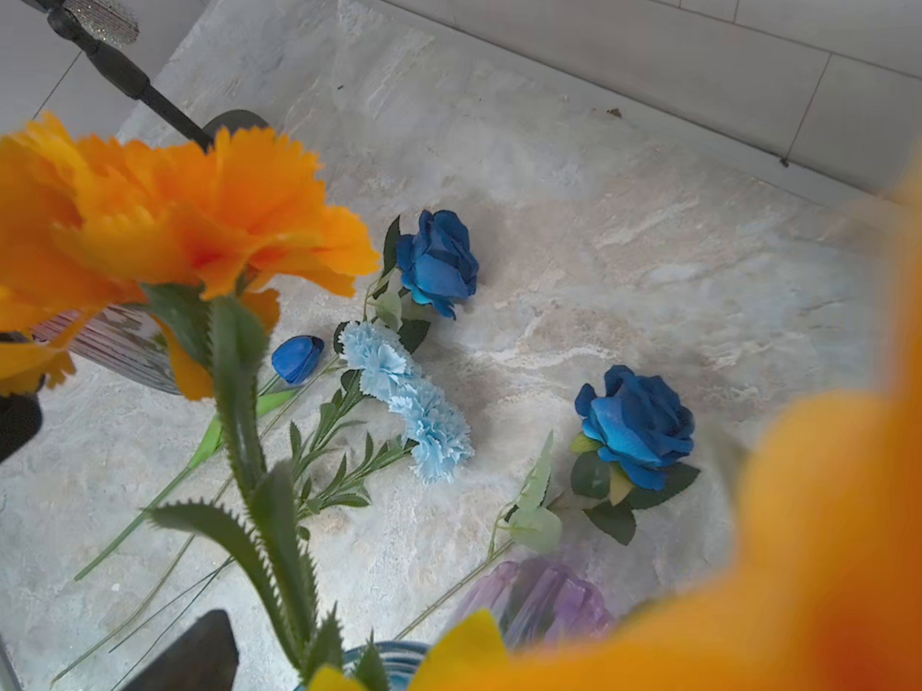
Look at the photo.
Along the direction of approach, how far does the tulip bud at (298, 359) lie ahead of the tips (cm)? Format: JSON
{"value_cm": 31.4}
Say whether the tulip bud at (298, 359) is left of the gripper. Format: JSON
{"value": true}
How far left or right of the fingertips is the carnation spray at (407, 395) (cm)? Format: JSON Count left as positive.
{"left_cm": 4.7}
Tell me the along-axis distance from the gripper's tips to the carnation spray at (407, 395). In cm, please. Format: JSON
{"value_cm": 24.6}
